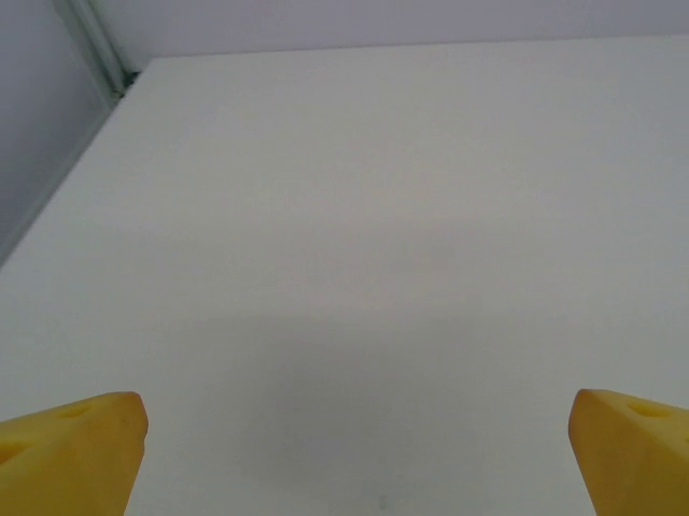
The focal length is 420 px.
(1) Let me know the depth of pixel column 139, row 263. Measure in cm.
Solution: About 30.5 cm
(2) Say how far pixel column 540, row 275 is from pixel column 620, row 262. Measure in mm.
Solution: About 54 mm
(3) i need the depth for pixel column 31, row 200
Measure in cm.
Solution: About 43.2 cm
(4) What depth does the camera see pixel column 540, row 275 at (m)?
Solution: About 0.272 m
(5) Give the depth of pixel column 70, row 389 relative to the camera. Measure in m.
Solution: About 0.245 m
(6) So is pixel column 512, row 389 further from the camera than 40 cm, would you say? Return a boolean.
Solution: False
